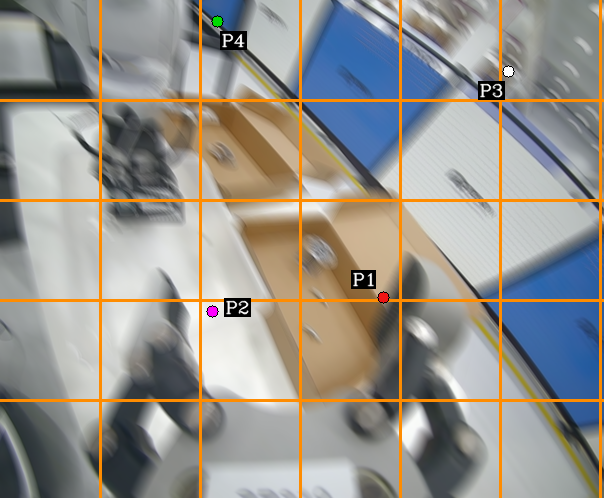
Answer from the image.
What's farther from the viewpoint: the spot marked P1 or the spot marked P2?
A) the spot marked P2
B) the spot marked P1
B
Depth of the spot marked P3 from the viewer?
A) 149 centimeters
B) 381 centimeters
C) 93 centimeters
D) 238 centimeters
D
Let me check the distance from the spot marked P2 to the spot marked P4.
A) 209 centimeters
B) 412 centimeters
B
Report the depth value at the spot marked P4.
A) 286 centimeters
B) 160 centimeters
A
